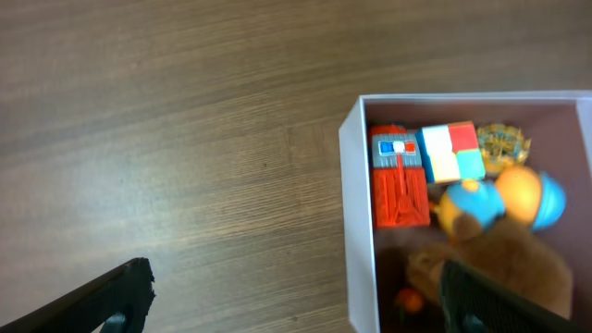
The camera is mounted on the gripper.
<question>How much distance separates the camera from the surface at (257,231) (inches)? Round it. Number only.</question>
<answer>12</answer>
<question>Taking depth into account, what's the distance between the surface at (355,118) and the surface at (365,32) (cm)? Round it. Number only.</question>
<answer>15</answer>
